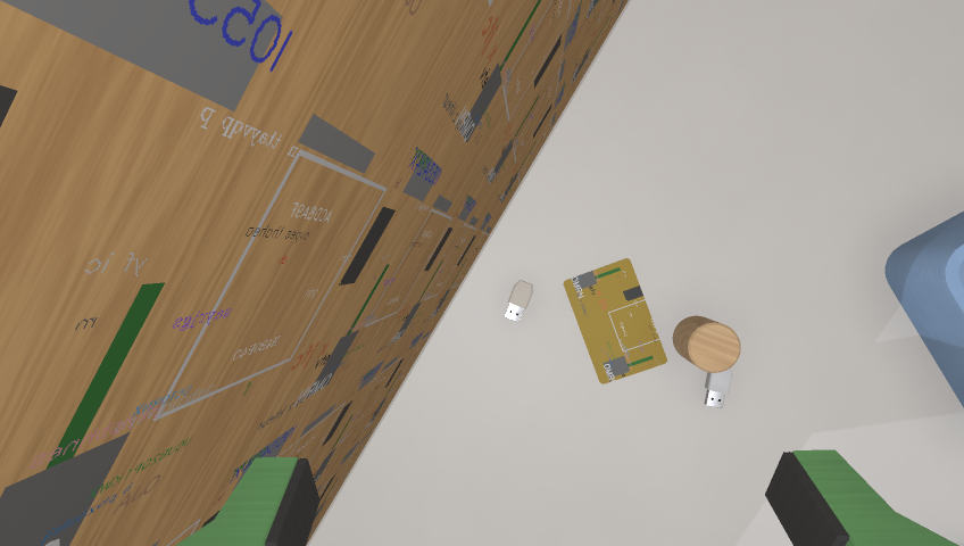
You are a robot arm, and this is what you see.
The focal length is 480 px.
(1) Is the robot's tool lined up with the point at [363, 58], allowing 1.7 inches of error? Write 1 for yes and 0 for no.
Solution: 0
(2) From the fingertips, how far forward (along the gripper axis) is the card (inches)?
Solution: In the gripper's forward direction, the gap from the tips to the card measures 9.5 inches.
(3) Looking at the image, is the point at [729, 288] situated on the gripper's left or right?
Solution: In the photo, the point at [729, 288] is found to the right of the gripper.
